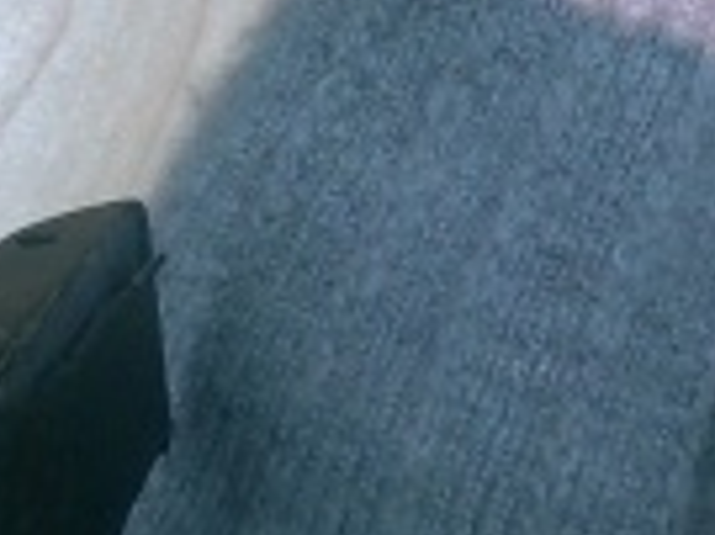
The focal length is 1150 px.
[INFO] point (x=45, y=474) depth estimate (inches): 3.1
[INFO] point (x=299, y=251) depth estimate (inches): 4.9
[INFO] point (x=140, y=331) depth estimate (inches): 3.9
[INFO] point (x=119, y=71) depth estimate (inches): 5.6
